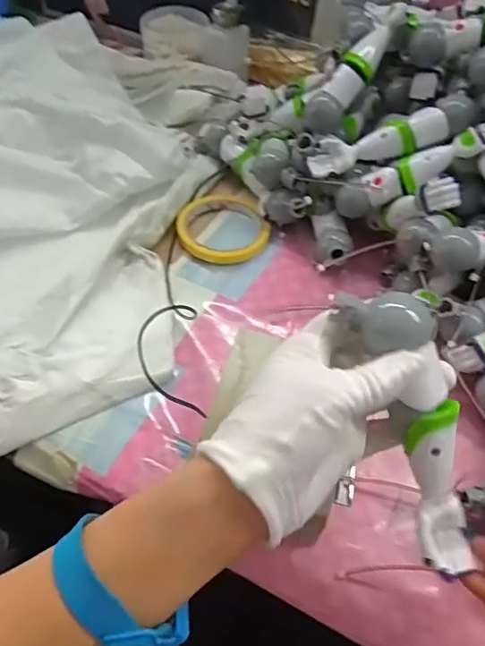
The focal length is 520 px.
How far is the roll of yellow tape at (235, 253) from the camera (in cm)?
53.7
